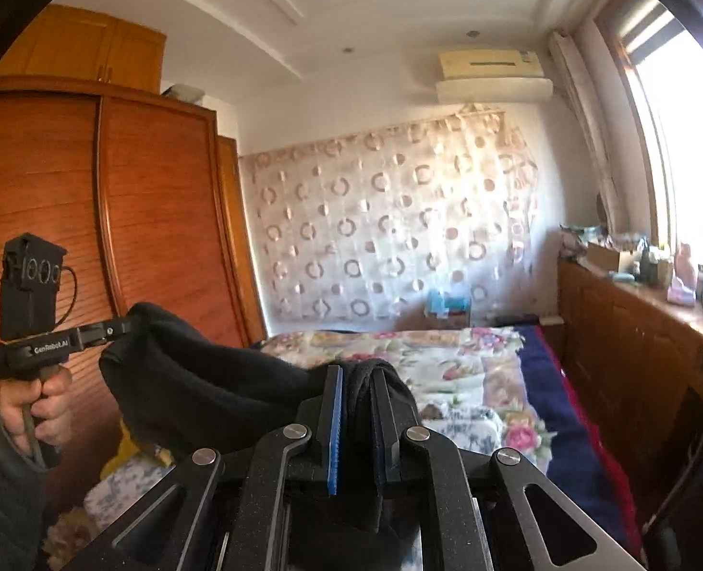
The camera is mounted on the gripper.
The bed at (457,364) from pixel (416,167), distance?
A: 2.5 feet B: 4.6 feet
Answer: B
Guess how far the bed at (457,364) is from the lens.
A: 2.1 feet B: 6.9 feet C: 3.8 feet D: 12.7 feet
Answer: C
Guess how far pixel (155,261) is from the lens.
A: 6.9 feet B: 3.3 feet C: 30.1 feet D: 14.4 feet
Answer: B
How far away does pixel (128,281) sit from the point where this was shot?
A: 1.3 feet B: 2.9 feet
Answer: B
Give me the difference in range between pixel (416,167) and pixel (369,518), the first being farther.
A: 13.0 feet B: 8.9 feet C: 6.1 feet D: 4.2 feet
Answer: C
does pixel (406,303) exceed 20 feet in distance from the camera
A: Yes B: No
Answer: B
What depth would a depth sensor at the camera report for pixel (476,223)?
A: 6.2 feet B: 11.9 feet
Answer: A
